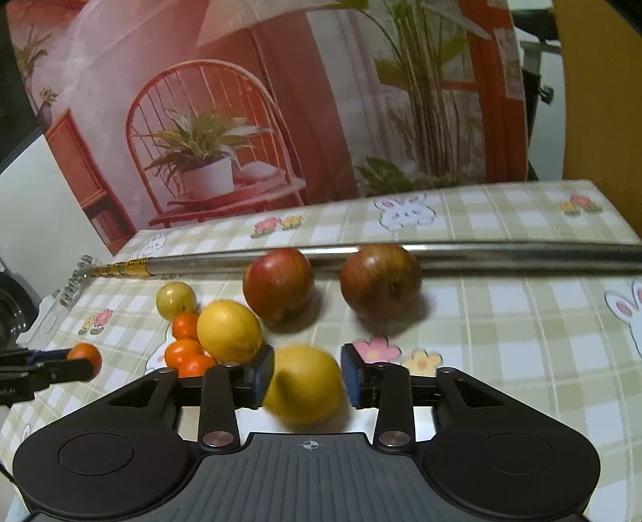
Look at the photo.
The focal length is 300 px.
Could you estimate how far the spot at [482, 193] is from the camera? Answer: 35.9 cm
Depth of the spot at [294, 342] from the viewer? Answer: 26.6 cm
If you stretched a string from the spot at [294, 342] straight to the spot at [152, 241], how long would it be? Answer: 46.8 cm
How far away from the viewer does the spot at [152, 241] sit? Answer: 57.6 cm
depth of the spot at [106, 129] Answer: 58.2 cm
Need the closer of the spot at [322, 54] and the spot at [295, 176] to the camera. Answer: the spot at [322, 54]
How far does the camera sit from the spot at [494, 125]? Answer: 45.9 cm
